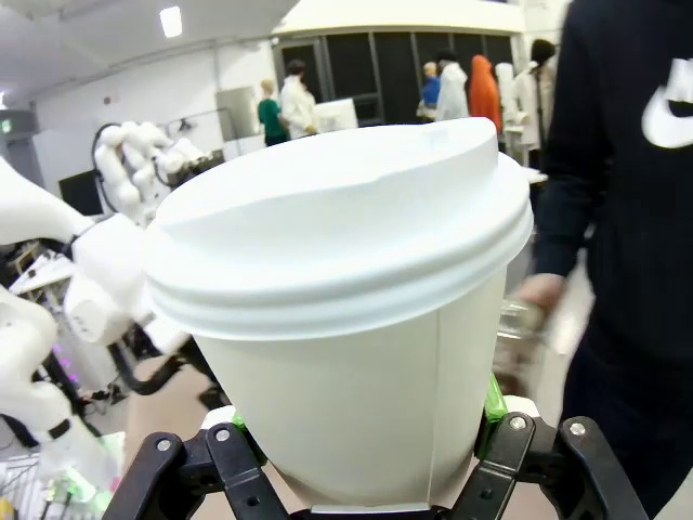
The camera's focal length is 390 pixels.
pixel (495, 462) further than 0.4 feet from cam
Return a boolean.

false

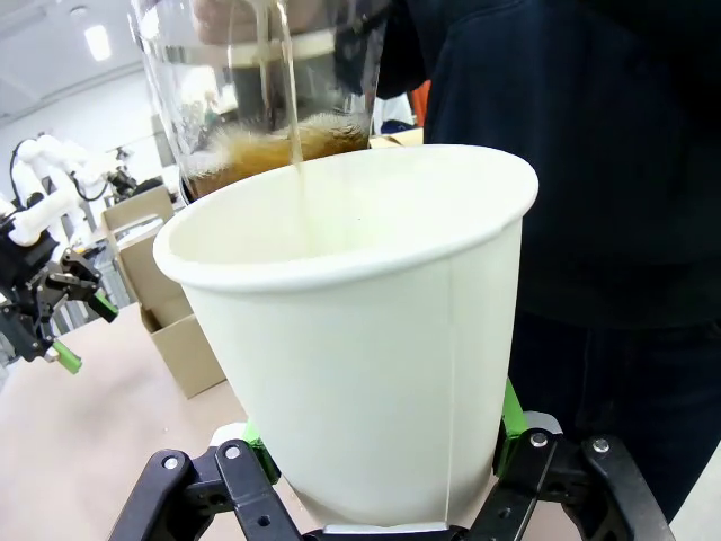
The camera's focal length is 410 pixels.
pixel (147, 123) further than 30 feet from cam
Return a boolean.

false

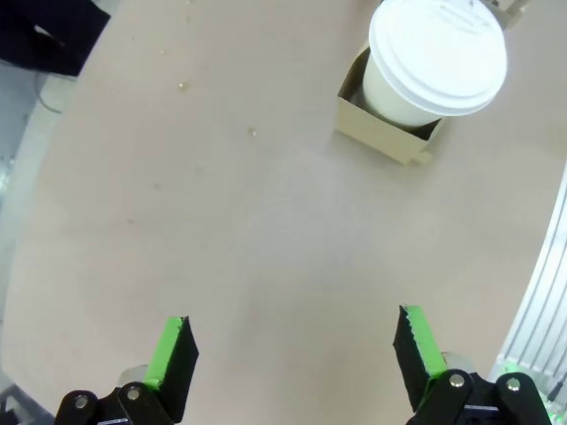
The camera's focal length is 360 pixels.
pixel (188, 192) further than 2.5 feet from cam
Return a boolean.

false

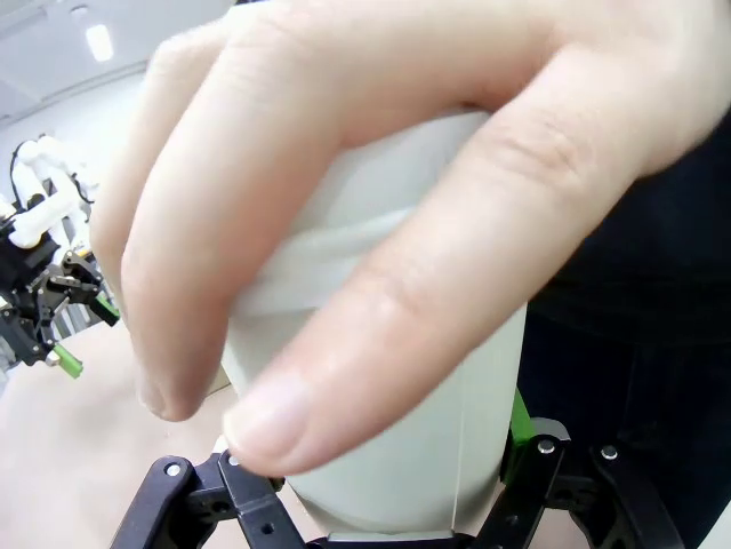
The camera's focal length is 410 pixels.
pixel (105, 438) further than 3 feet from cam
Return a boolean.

false

